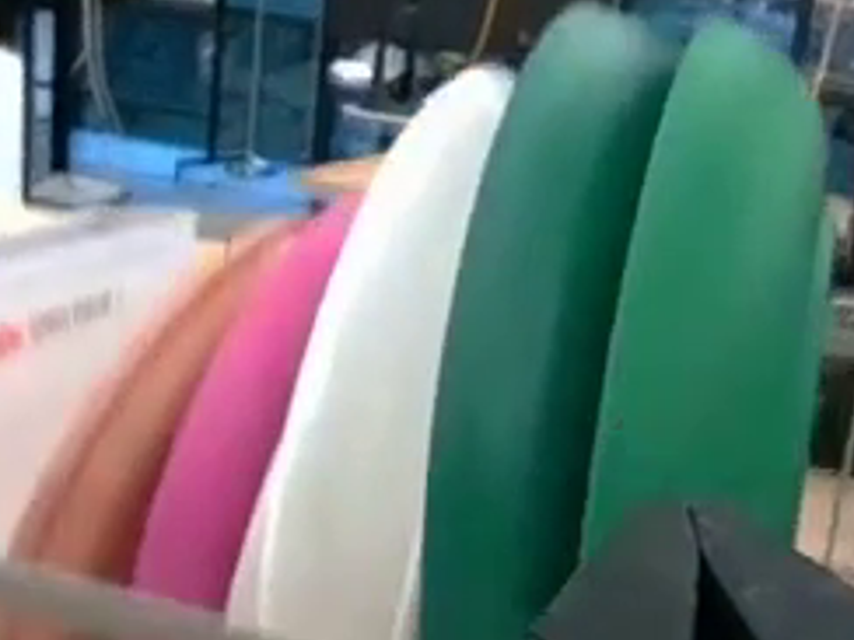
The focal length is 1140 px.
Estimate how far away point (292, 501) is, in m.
0.265
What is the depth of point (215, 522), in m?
0.288
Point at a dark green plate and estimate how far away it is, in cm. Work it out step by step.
Location: (561, 176)
Edges: (451, 325), (602, 356)
Apparent span = sqrt((602 - 451)^2 + (356 - 325)^2) = 154 px
Real span ≈ 3.4 cm
Depth = focal length * real span / apparent span = 1140 * 3.4 / 154 = 25.2 cm
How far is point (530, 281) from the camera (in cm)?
24.8
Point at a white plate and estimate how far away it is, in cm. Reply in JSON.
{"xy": [330, 557], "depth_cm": 26.1}
